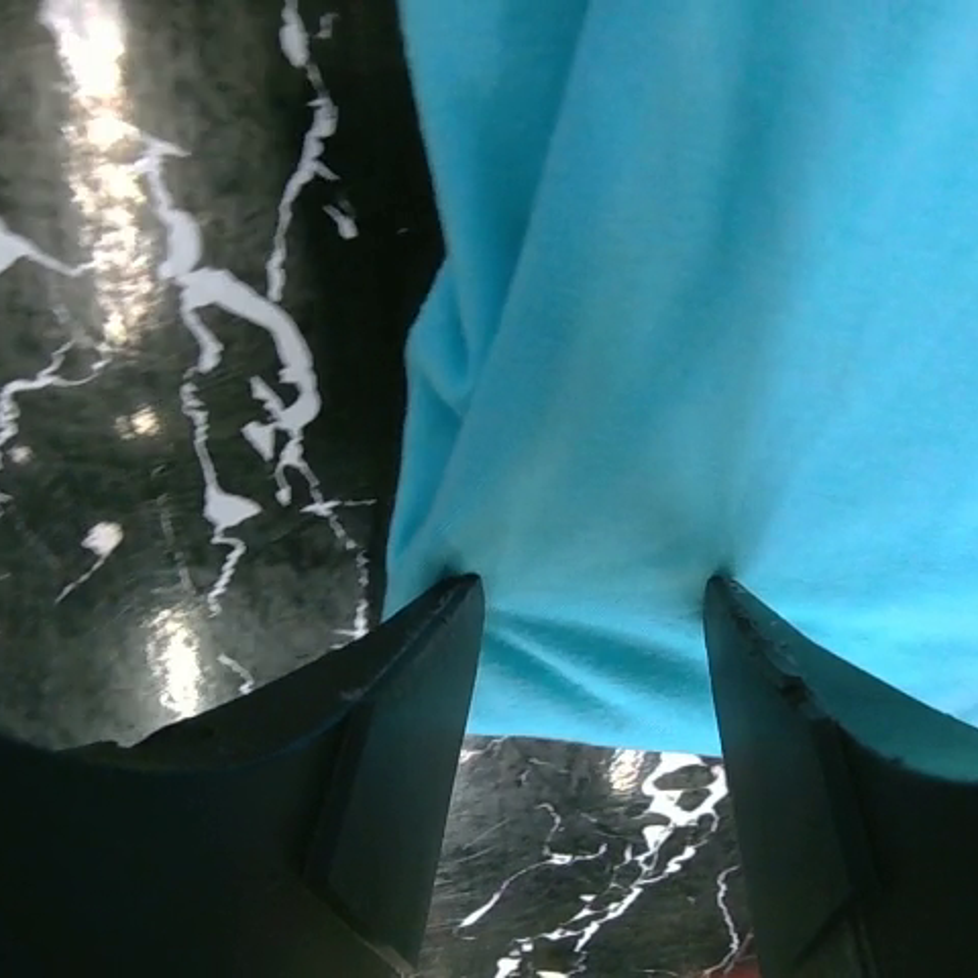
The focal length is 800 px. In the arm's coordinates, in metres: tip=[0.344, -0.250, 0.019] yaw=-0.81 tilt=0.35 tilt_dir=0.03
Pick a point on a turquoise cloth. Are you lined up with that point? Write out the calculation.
Turquoise cloth: pixel (838, 304)
Spot straight below the gripper: (583, 599)
Gap right in the picture: about 0.038 m
Gap up in the picture: about 0.056 m
Picture right, in the arm's axes = (cos(yaw), sin(yaw)) = (cos(-0.81), sin(-0.81)) = (0.689, -0.724)
Picture up, in the arm's axes = (-sin(yaw), cos(yaw)) = (0.724, 0.689)
Move = gap right * picture right + gap up * picture up = 0.038 * (0.689, -0.724) + 0.056 * (0.724, 0.689) = (0.067, 0.011) m
New position = tip + move = (0.344, -0.250) + (0.067, 0.011) = (0.411, -0.239) m
Distance to move = sqrt(0.067^2 + 0.011^2) = 0.068 m
Lined up (within 0.02 m)? 0.068 >= 0.02, so no
